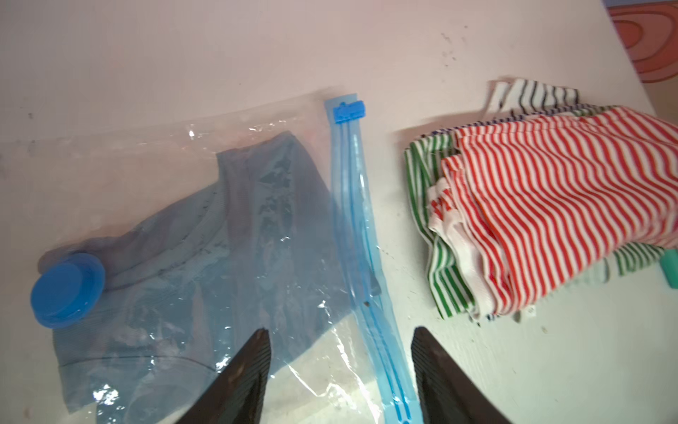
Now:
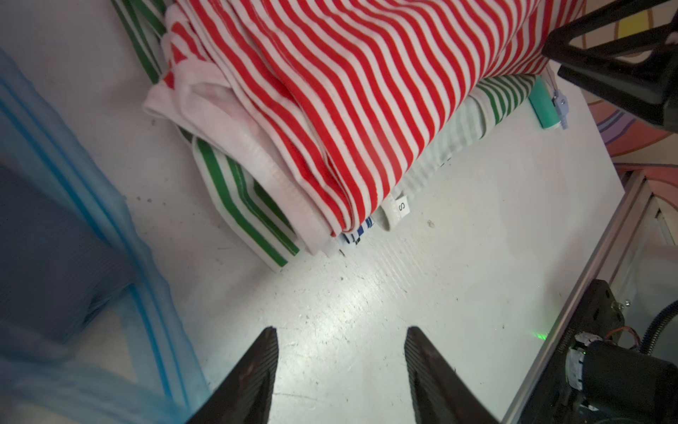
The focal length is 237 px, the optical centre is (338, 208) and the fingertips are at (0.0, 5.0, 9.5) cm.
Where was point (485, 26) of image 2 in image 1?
[629, 217]
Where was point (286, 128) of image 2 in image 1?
[490, 252]
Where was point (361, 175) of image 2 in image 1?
[522, 288]
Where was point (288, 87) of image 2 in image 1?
[493, 231]
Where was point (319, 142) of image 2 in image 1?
[506, 264]
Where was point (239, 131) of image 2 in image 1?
[466, 247]
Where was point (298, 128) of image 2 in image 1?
[496, 254]
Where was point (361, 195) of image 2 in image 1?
[519, 299]
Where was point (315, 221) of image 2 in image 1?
[488, 302]
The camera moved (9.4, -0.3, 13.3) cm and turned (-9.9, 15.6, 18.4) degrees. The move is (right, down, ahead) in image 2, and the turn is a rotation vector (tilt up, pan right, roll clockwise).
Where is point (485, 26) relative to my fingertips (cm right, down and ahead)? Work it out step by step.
Match in image 1: (629, 217)
Lens distortion: small, but non-square pixels can throw off triangulation
Depth by eye ≈ 13.6 cm
Right of the camera ≈ 8.4 cm
Down from the camera ≈ -9.8 cm
From the fingertips = (right, down, depth) − fingertips = (8.4, -9.8, 13.6) − (0.0, 5.0, 9.5) = (8.4, -14.8, 4.1) cm
Between the fingers? no
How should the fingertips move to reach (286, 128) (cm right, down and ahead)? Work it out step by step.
Match in image 1: (490, 252)
Lens distortion: small
Corrected for the turn = (490, 252) rotated by (9.9, -15.6, -18.4) degrees = (411, 174)
Disparity in x = 411 − 286 = 125 px
Pixels from centre = 411 − 338 = 73 px
Depth = (focal length × move right − pixels from centre × move ahead) / disparity = (237 × 9.4 − 73 × 13.3) / 125 = (2227.8 − 970.9) / 125 = 1256.9 / 125 = 10.1 cm
Right of the camera ≈ -2.2 cm
Down from the camera ≈ -3.2 cm
From the fingertips = (right, down, depth) − fingertips = (-2.2, -3.2, 10.1) − (0.0, 5.0, 9.5) = (-2.2, -8.2, 0.6) cm
Between the fingers? no
